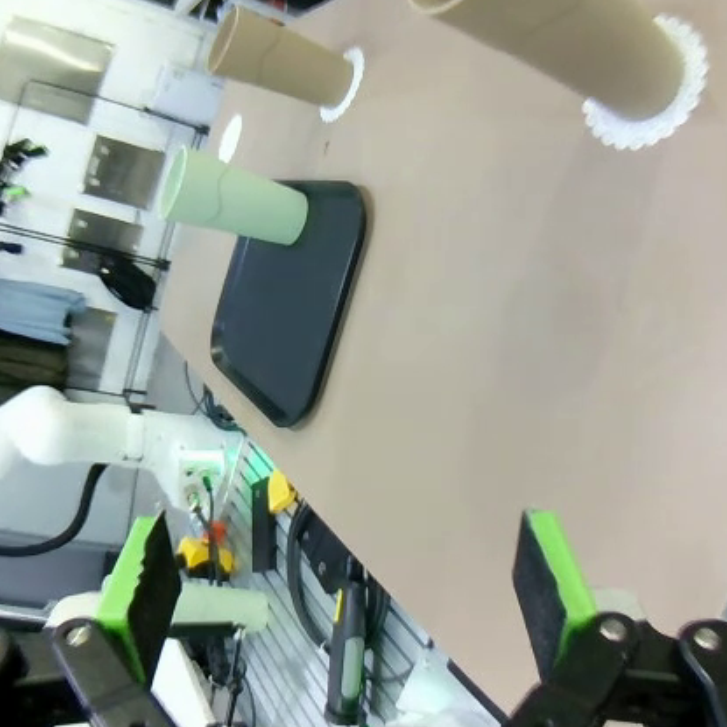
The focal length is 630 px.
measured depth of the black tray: 73.0 centimeters
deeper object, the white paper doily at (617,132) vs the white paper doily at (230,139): The white paper doily at (230,139)
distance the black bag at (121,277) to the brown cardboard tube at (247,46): 380.3 centimeters
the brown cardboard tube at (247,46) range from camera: 65.4 centimeters
